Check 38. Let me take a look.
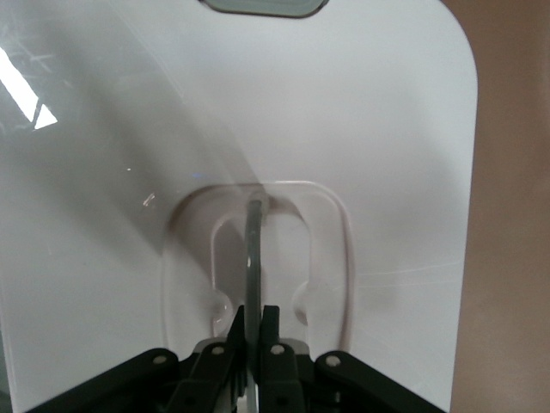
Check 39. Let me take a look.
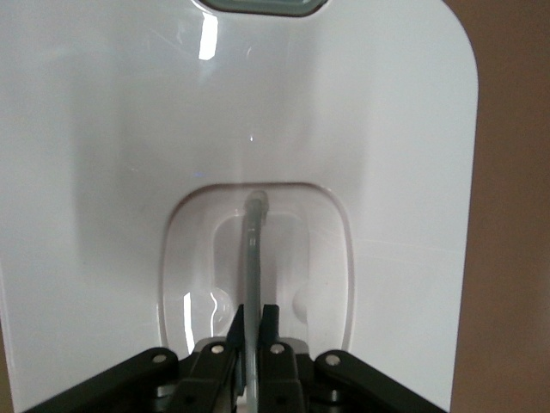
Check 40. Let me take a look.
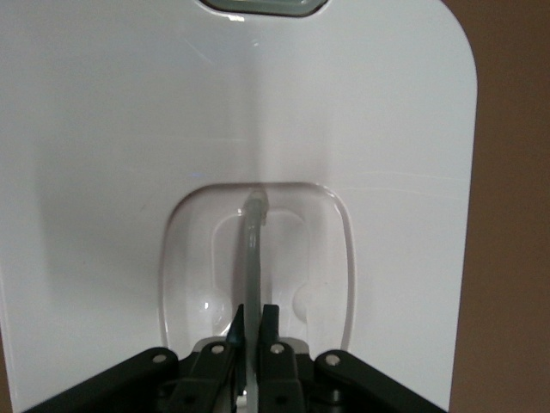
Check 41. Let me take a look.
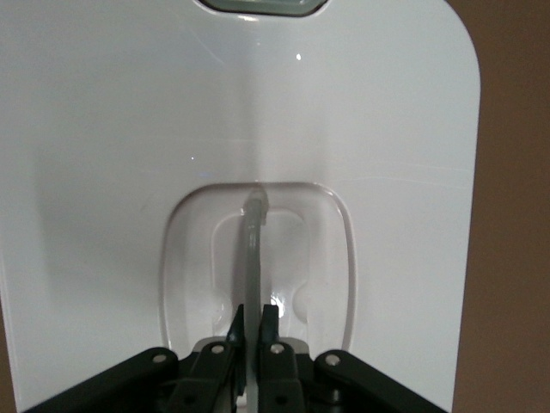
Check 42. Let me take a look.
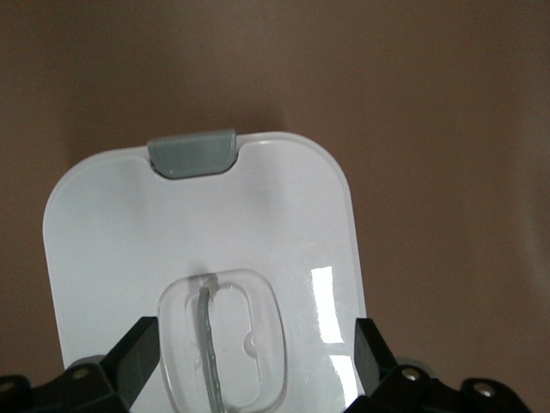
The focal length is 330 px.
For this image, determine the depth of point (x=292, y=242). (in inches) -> 10.3 inches
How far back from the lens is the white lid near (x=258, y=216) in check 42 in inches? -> 10.1 inches
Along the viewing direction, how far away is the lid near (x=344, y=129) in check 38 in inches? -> 6.3 inches
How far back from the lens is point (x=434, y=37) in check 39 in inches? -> 6.1 inches
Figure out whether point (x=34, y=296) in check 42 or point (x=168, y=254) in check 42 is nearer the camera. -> point (x=168, y=254) in check 42
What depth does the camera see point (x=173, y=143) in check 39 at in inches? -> 5.9 inches
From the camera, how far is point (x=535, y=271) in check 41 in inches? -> 14.2 inches
